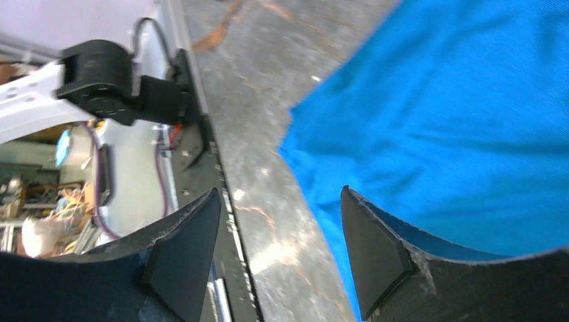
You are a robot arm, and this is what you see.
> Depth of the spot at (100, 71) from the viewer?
Approx. 0.322 meters.
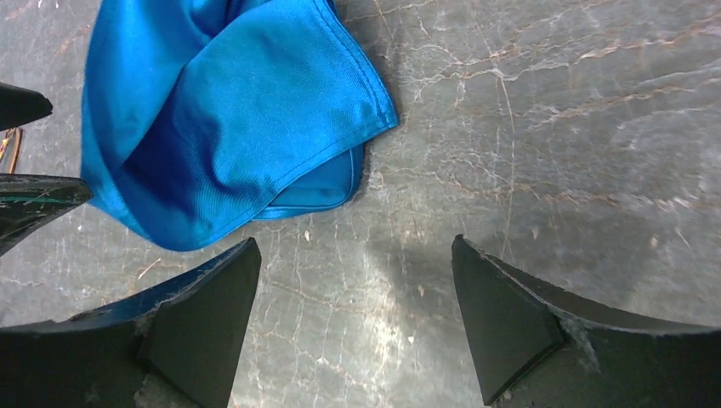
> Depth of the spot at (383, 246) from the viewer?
Approx. 0.187 meters.
